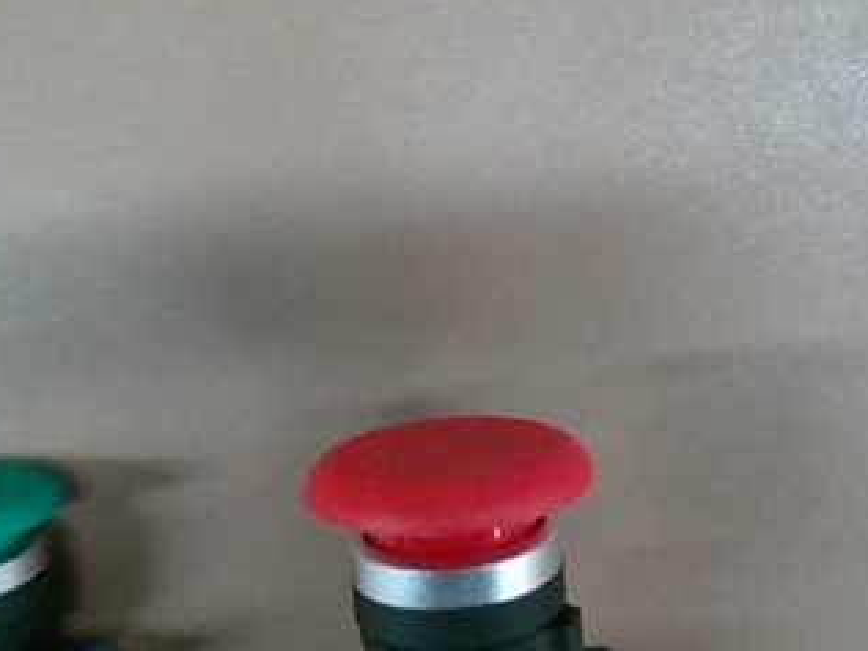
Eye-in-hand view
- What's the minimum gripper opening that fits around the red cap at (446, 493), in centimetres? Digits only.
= 3.8
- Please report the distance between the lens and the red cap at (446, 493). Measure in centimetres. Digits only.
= 13.8
